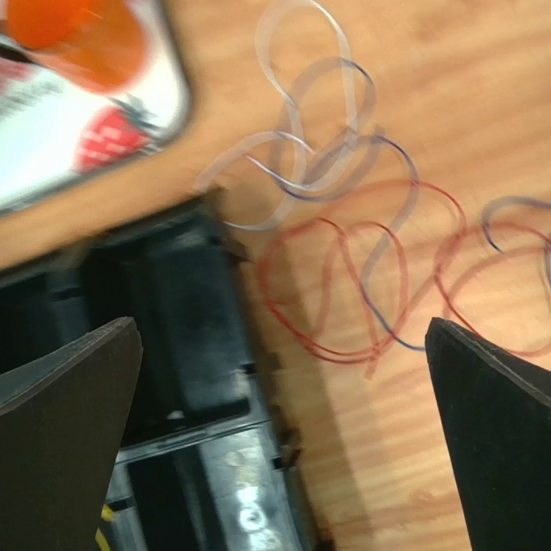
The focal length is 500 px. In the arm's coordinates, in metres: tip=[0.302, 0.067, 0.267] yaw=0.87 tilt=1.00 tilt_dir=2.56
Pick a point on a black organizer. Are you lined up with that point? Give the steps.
Black organizer: pixel (206, 487)
Where the gripper would land, going straight down: (345, 329)
Error right in the picture ~ -0.116 m
Error up in the picture ~ -0.128 m
Picture right, in the arm's axes = (cos(yaw), sin(yaw)) = (cos(0.87), sin(0.87)) = (0.645, 0.764)
Picture up, in the arm's axes = (-sin(yaw), cos(yaw)) = (-0.764, 0.645)
Move = error right * picture right + error up * picture up = -0.116 * (0.645, 0.764) + (-0.128) * (-0.764, 0.645) = (0.023, -0.171) m
Goal = tip + move = (0.302, 0.067) + (0.023, -0.171) = (0.325, -0.104) m
Length of the move = sqrt(0.023**2 + (-0.171)**2) = 0.173 m
Lined up (within 0.02 m)? 0.173 >= 0.02, so no
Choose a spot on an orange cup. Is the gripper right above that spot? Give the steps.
Orange cup: pixel (79, 35)
Where the gripper would land, going straight down: (345, 329)
Error right in the picture ~ -0.179 m
Error up in the picture ~ 0.212 m
Picture right, in the arm's axes = (cos(yaw), sin(yaw)) = (cos(0.87), sin(0.87)) = (0.645, 0.764)
Picture up, in the arm's axes = (-sin(yaw), cos(yaw)) = (-0.764, 0.645)
Move = error right * picture right + error up * picture up = -0.179 * (0.645, 0.764) + 0.212 * (-0.764, 0.645) = (-0.277, 0.000) m
Goal = tip + move = (0.302, 0.067) + (-0.277, 0.000) = (0.025, 0.067) m
Length of the move = sqrt((-0.277)**2 + 0.000**2) = 0.277 m
Lined up (within 0.02 m)? 0.277 >= 0.02, so no
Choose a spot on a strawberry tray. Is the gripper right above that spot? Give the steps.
Strawberry tray: pixel (53, 132)
Where the gripper would land, going straight down: (345, 329)
Error right in the picture ~ -0.262 m
Error up in the picture ~ 0.180 m
Picture right, in the arm's axes = (cos(yaw), sin(yaw)) = (cos(0.87), sin(0.87)) = (0.645, 0.764)
Picture up, in the arm's axes = (-sin(yaw), cos(yaw)) = (-0.764, 0.645)
Move = error right * picture right + error up * picture up = -0.262 * (0.645, 0.764) + 0.180 * (-0.764, 0.645) = (-0.307, -0.084) m
Goal = tip + move = (0.302, 0.067) + (-0.307, -0.084) = (-0.005, -0.017) m
Length of the move = sqrt((-0.307)**2 + (-0.084)**2) = 0.318 m
Lined up (within 0.02 m)? 0.318 >= 0.02, so no
